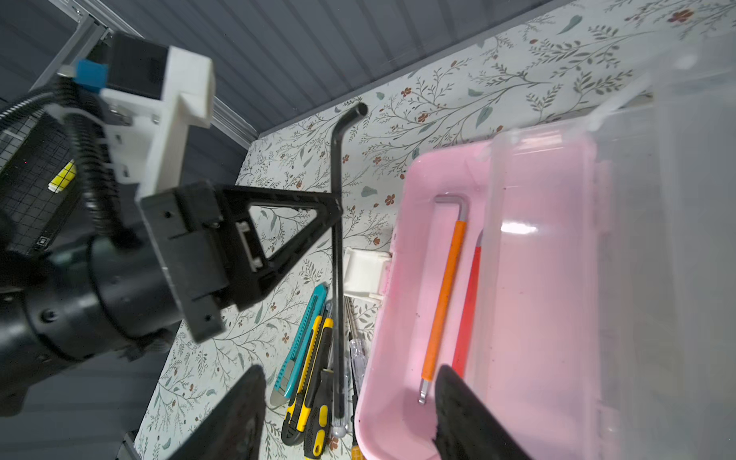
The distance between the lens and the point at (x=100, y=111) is 134 mm.
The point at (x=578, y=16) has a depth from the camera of 338 mm.
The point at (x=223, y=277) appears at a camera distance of 121 mm.
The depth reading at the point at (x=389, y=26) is 462 mm.
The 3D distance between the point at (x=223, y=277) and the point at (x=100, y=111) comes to 111 mm.
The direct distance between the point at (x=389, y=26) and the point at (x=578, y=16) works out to 265 mm.
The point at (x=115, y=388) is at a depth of 533 mm.
